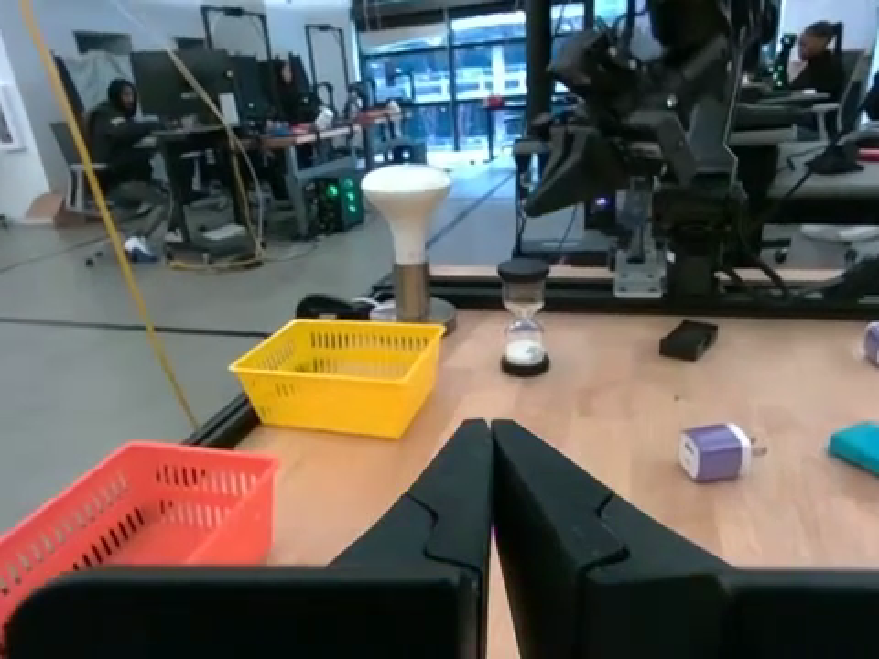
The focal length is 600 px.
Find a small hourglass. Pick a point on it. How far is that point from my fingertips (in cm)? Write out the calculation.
Where the fingertips would meet: pixel (484, 439), depth ~ 11.0 cm
Small hourglass: pixel (524, 271), depth ~ 52.0 cm
Ahead = object depth - fingertip depth = 52.0 - 11.0 = 41.0 cm
Right of the fingertips ~ 7.3 cm
Down from the fingertips ~ -7.5 cm
Straight-line distance = sqrt(ahead**2 + right**2 + down**2) = sqrt(41.0**2 + 7.3**2 + (-7.5)**2) = 42.3 cm
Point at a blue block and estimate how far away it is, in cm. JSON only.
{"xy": [867, 445], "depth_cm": 37.7}
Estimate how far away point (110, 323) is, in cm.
316.1
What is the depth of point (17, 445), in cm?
207.0
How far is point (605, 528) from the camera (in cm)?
6.6
